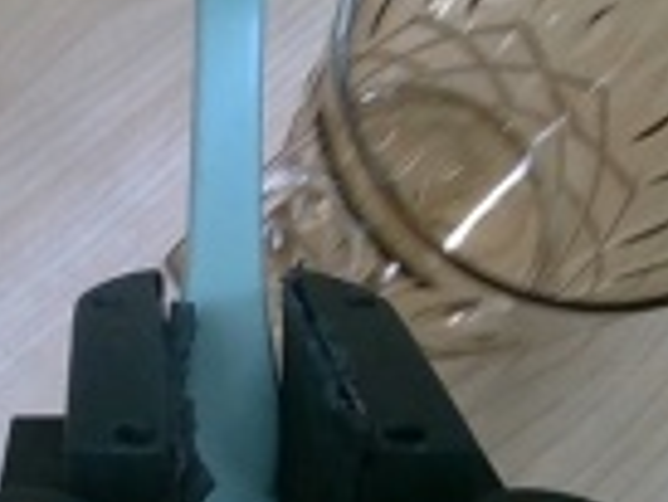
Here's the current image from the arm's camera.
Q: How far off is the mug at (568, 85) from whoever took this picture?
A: about 0.25 metres
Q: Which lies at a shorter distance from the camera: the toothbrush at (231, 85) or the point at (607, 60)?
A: the toothbrush at (231, 85)
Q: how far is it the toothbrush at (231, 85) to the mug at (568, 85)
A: about 0.16 metres
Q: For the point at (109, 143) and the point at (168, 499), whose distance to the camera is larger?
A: the point at (109, 143)
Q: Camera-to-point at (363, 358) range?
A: about 0.09 metres
